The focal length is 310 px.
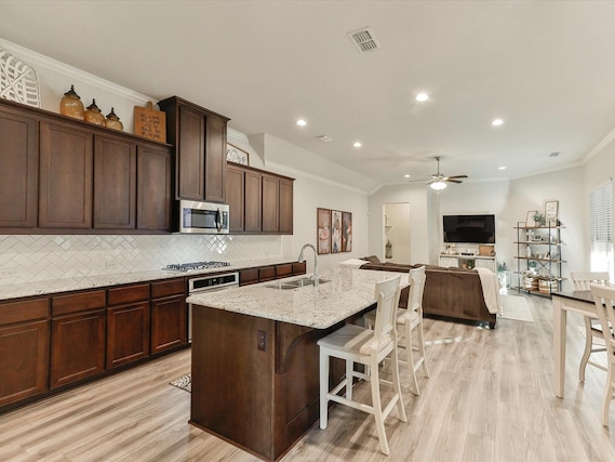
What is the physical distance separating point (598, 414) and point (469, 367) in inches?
41.0

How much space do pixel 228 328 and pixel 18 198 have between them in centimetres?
213

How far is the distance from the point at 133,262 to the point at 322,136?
10.5 ft

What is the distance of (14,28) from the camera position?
8.32 ft

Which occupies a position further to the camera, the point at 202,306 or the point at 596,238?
the point at 596,238

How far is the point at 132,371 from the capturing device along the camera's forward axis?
3.16 metres

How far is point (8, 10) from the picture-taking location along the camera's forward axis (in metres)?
2.33

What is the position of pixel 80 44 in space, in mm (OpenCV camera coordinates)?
(-1918, -1578, 2712)

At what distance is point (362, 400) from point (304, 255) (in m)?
3.93

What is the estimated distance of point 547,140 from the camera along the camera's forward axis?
478 centimetres

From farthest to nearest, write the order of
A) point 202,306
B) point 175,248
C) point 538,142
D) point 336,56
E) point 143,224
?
point 538,142, point 175,248, point 143,224, point 336,56, point 202,306

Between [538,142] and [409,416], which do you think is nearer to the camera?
[409,416]

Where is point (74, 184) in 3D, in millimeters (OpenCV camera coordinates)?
(-2161, -433, 2974)

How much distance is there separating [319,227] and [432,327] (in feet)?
10.8

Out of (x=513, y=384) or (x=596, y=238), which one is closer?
(x=513, y=384)

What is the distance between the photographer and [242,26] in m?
2.36

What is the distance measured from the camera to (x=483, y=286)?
442cm

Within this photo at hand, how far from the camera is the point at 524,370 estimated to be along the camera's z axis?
3061 mm

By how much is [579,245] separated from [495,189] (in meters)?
2.33

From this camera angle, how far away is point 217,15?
2.26m

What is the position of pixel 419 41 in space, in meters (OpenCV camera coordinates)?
(0.90, -1.50, 2.42)

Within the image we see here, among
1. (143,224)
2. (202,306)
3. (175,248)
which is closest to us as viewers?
(202,306)

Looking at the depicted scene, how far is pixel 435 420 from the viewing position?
228 centimetres
